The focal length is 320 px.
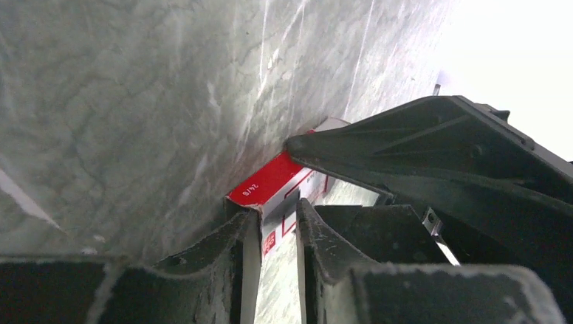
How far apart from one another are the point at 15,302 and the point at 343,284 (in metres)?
0.04

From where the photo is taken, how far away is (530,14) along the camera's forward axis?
50.8 cm

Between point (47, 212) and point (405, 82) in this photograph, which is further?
point (405, 82)

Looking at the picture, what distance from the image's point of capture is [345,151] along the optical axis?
0.456ft

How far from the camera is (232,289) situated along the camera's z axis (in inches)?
3.14

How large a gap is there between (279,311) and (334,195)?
102mm

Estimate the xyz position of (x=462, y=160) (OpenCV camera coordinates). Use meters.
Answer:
(0.074, -0.001, 0.132)

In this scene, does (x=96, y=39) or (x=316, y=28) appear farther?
(x=316, y=28)

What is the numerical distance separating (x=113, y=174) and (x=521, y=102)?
72.4 cm

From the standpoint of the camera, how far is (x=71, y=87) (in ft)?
0.21

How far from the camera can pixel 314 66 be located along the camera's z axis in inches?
5.92

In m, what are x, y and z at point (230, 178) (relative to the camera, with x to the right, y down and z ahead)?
(-0.022, 0.006, 0.124)

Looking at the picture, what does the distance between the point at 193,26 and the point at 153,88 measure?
0.77 inches

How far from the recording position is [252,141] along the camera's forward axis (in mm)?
128

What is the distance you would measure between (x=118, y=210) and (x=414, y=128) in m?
0.13

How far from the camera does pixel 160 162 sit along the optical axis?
9.1cm

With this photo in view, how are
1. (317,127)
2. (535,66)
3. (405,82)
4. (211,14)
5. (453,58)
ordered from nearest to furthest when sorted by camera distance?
1. (211,14)
2. (317,127)
3. (405,82)
4. (535,66)
5. (453,58)

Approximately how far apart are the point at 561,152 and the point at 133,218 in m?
0.78

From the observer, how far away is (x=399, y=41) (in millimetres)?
269

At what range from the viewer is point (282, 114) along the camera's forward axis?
0.14m

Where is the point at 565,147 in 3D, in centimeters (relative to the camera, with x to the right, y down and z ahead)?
(54.0, -2.9, 60.1)

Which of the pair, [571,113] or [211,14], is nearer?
[211,14]

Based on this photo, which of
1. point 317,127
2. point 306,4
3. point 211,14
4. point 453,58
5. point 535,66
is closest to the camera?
point 211,14
